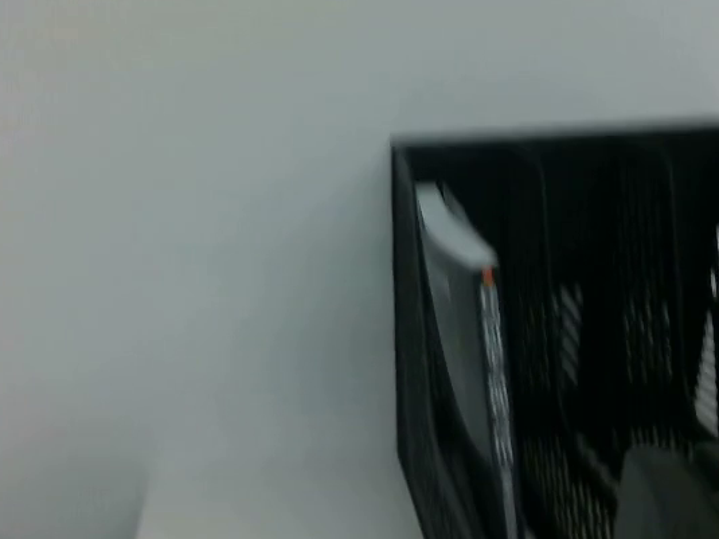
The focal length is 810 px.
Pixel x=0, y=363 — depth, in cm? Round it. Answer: 61 centimeters
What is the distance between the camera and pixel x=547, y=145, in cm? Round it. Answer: 59 centimeters
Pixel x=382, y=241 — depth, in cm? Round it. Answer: 63 centimeters
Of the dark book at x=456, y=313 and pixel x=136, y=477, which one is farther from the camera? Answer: Pixel x=136, y=477
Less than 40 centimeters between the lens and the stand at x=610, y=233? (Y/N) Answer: N
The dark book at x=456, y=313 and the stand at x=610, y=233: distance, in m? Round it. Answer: 0.23 meters
